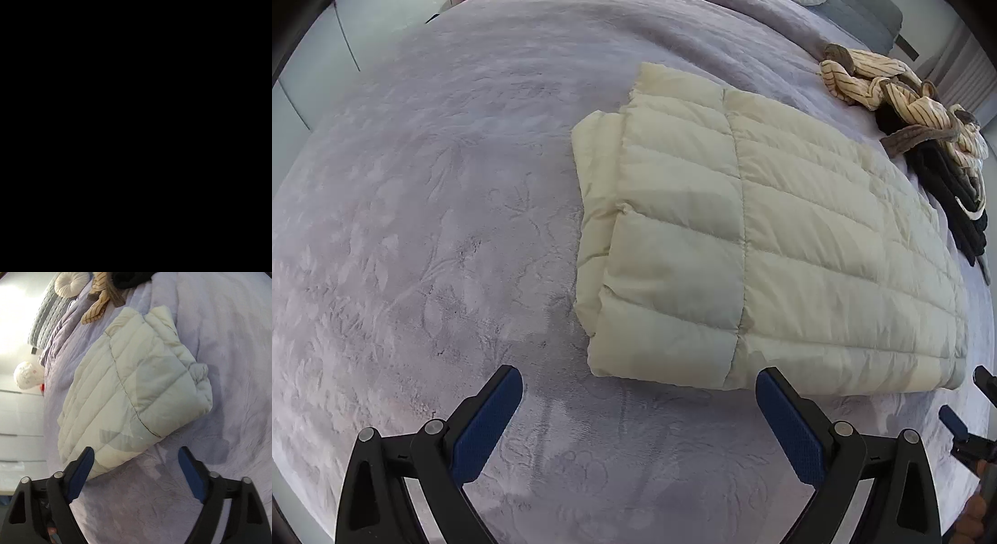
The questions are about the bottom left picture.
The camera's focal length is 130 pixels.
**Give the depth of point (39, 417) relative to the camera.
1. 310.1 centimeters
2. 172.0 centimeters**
2

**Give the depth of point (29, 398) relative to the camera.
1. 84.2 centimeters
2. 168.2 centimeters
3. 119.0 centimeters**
2

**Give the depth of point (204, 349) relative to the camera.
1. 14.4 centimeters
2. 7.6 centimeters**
1

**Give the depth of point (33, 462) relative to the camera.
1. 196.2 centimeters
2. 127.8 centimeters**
2

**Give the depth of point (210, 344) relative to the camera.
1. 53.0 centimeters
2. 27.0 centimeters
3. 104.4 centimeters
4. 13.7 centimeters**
4

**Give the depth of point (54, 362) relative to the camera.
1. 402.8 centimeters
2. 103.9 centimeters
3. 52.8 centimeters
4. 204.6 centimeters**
2

